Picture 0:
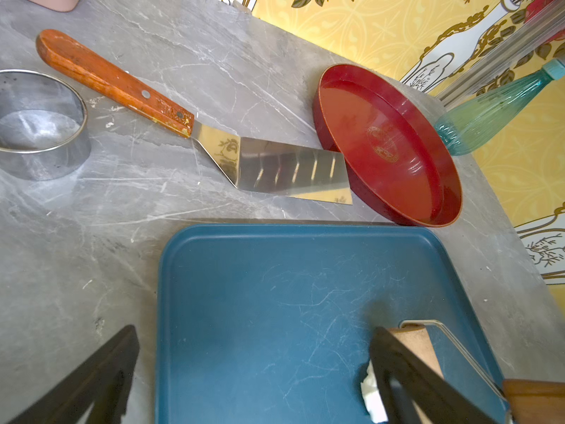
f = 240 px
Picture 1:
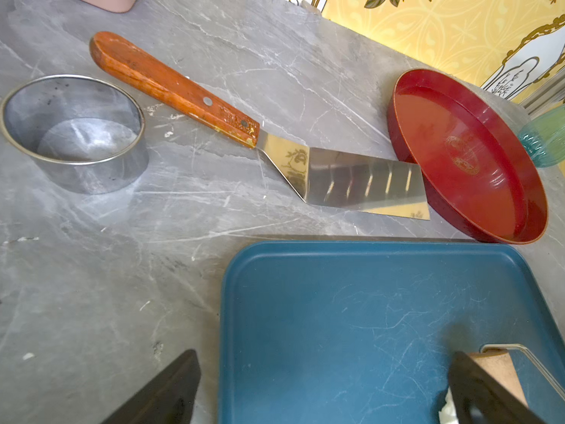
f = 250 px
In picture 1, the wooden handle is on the left.
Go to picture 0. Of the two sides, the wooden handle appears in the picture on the left.
